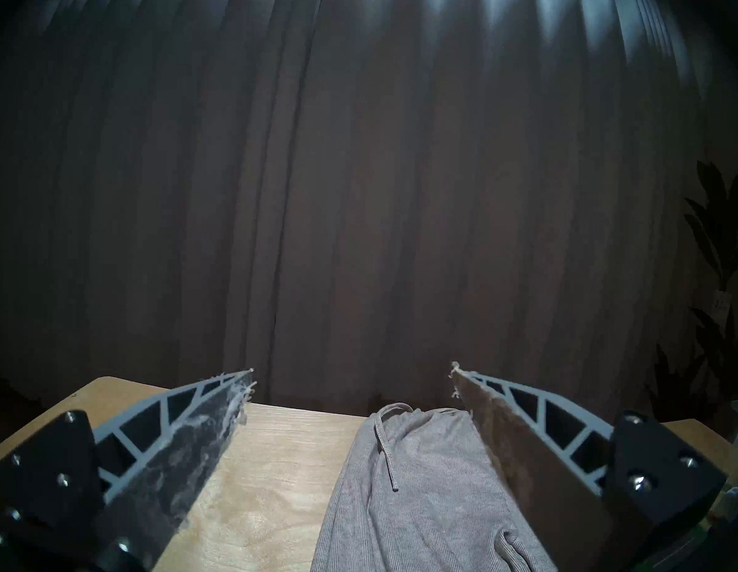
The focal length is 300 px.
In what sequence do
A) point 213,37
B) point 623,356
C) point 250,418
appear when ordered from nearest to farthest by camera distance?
point 250,418 → point 213,37 → point 623,356

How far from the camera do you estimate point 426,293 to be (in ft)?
3.53

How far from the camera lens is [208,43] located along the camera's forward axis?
0.90m

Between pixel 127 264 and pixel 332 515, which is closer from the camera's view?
pixel 332 515

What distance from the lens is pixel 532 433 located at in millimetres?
70

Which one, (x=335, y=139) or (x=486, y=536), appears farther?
(x=335, y=139)

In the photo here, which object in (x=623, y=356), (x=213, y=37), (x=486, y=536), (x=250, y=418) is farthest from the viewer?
(x=623, y=356)

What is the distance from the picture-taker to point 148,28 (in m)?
0.87

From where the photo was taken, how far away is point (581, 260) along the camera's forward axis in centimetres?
105.7

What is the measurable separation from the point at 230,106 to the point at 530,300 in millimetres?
1252

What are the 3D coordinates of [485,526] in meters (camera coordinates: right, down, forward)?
(0.112, 0.230, 0.253)

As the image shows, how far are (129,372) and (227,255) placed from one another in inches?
25.27

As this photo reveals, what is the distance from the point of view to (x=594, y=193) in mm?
1028

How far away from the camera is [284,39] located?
36.32 inches

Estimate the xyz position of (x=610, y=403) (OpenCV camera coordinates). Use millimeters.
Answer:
(1036, 497, 1138)

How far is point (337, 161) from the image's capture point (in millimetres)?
1001

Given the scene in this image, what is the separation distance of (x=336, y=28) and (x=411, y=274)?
901 millimetres

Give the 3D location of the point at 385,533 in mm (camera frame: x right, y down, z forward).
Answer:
(15, 213, 232)

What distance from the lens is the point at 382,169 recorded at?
1012 millimetres

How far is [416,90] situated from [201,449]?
3.850 feet

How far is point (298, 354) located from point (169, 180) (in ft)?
2.50

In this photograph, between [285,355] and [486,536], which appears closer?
[486,536]

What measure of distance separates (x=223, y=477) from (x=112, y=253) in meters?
1.10
